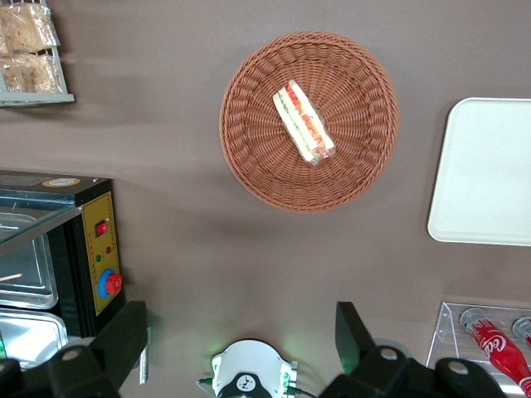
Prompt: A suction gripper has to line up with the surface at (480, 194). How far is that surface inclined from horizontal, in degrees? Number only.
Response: 0

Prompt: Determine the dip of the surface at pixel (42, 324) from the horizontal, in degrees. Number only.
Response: 2

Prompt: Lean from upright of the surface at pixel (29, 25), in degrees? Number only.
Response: 85

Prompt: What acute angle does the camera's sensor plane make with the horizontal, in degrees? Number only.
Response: 18

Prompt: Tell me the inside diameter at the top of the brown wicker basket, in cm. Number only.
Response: 27

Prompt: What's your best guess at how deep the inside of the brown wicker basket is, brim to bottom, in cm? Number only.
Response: 5

